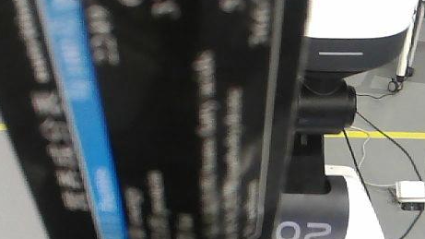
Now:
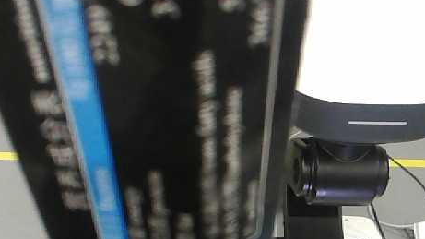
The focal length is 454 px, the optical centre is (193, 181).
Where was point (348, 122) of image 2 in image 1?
[319, 53]
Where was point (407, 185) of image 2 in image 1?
[393, 153]
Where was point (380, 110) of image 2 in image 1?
[343, 44]
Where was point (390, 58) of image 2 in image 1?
[349, 2]
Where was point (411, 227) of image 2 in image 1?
[394, 186]
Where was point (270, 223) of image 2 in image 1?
on the gripper
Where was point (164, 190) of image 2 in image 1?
moved
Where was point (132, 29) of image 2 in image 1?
on the gripper
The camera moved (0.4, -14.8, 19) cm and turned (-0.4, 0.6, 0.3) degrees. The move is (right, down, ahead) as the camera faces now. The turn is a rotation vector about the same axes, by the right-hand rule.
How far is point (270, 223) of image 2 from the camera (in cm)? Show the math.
In image 1: it moves with the camera, so can't triangulate
Depth ≈ 6.2 cm
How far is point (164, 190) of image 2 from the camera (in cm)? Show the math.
In image 1: it moved, so can't triangulate
Depth ≈ 5.1 cm
